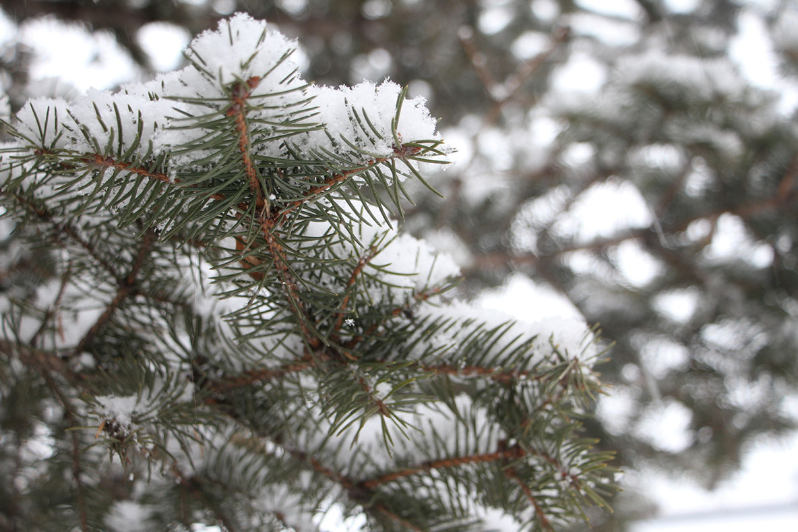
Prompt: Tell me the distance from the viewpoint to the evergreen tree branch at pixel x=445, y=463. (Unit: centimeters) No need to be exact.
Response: 26 centimeters.

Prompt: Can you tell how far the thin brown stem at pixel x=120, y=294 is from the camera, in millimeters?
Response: Depth: 254 millimeters.

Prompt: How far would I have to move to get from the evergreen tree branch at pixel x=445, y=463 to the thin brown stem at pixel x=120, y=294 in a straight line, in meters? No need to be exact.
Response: I'd say 0.16 meters.

